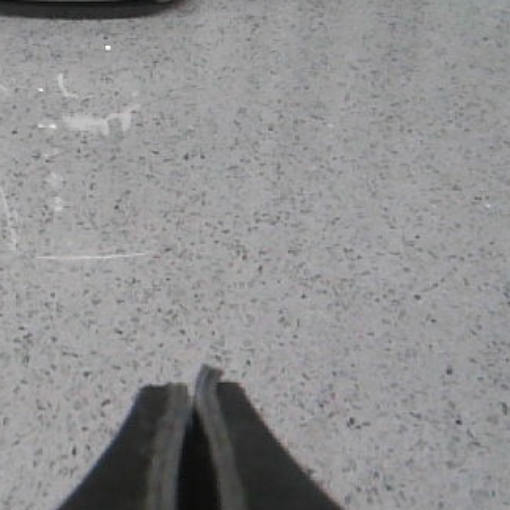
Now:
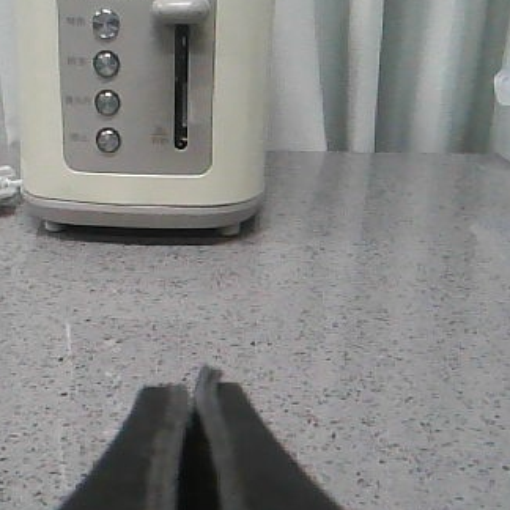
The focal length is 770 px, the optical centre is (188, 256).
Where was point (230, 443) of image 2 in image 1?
on the gripper
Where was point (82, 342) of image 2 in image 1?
[10, 162]
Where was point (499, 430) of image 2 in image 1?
[417, 253]
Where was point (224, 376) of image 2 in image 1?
[156, 201]
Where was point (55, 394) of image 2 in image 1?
out of view
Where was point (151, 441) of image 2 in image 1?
on the gripper
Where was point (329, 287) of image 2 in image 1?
[268, 74]
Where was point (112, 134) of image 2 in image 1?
out of view
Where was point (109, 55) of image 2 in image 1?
out of view
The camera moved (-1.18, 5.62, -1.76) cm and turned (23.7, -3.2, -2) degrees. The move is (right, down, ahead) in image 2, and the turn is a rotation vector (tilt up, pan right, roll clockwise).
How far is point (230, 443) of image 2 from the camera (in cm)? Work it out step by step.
Same point in image 1: it moves with the camera, so can't triangulate
Depth ≈ 10.0 cm
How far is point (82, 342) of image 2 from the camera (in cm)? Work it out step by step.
Same point in image 1: (10, 162)
Lens distortion: small
Corrected for the turn = (10, 162) rotated by (-23.7, 3.2, 2) degrees = (48, 481)
Parallax in y = 481 - 342 = 139 px
Pixels from centre = 481 - 256 = 225 px
Depth = (focal length × move down - pixels from centre × move ahead) / parallax = (770 × 5.62 - 225 × (-1.76)) / 139 = (4327.4 - (-396)) / 139 = 4723.4 / 139 = 34.0 cm
